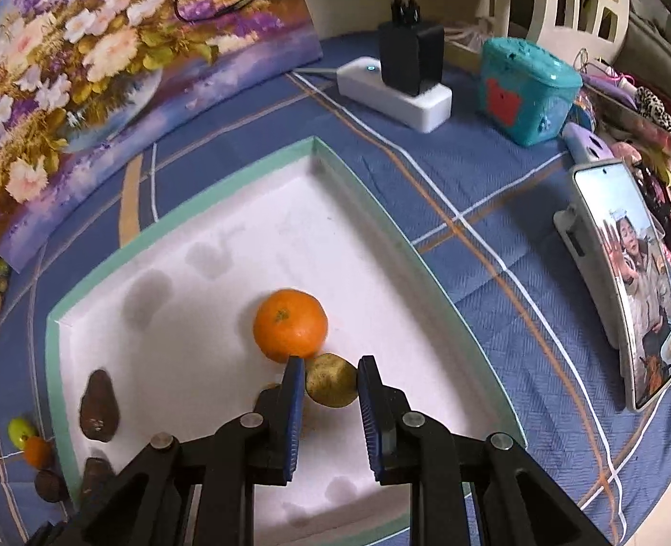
[request] Is the spot at (363, 492) located more distant from the camera compared to the spot at (346, 132)? Answer yes or no.
[reply] no
[request] Give the depth of the spot at (213, 381) relative to the camera. Use mm. A rough figure will do.
[reply] Looks like 158 mm.
[request] Report the depth value at the spot at (258, 366). Use mm. A rough figure will do.
[reply] The spot at (258, 366) sits about 159 mm away.
[request] Which one is more in the foreground, the spot at (551, 151) or the spot at (420, 383)?
[reply] The spot at (420, 383) is nearer the lens.
[request] Tell me the distance from the viewpoint to the spot at (109, 125). Use mm. A rough figure will do.
[reply] That's 249 mm.
[request] I'd like to know the distance between the spot at (258, 366) and the spot at (420, 383). Use mm. A rough figure will do.
[reply] It comes to 91 mm.
[request] How far apart, point to point, are the spot at (109, 125) and the spot at (213, 381), in mm? A rough figure will do.
[reply] I'd say 337 mm.
